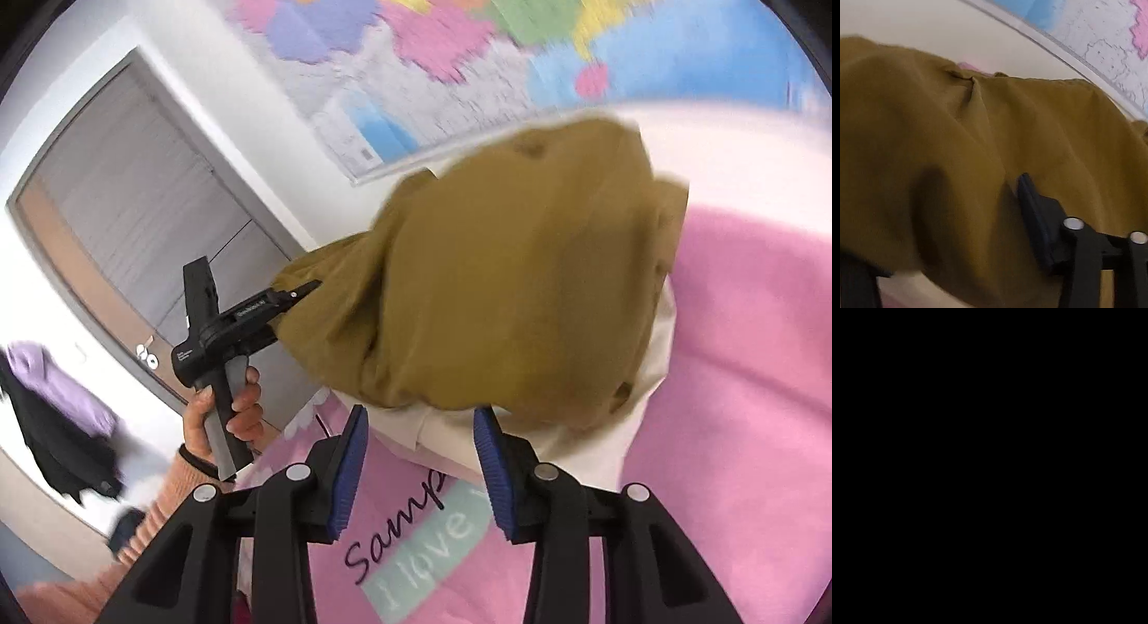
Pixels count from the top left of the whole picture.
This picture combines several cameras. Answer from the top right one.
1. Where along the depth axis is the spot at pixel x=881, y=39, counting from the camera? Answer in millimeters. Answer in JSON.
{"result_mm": 323}
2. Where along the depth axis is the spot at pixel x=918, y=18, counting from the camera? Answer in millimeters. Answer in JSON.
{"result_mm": 298}
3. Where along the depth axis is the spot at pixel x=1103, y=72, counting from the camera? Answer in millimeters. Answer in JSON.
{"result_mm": 280}
